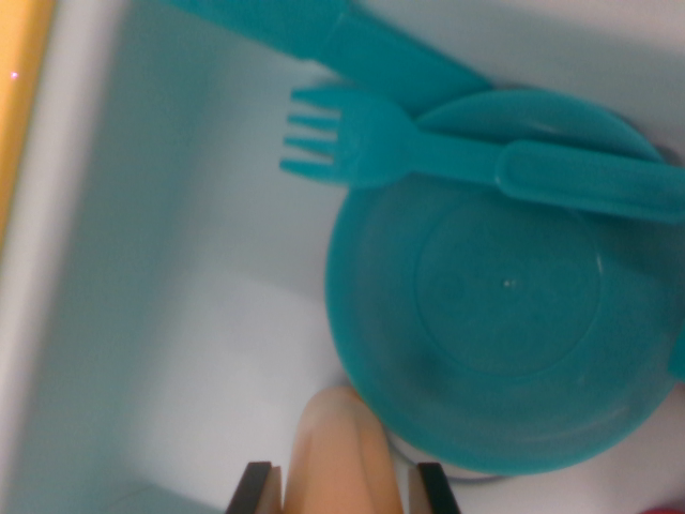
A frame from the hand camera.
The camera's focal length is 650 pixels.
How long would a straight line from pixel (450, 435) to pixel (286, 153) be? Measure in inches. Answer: I'd say 3.5 inches.
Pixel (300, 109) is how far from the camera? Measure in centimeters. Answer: Around 17.9 centimeters.
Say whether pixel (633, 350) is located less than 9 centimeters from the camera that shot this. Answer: No
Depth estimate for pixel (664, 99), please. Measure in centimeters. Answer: Around 14.4 centimeters.
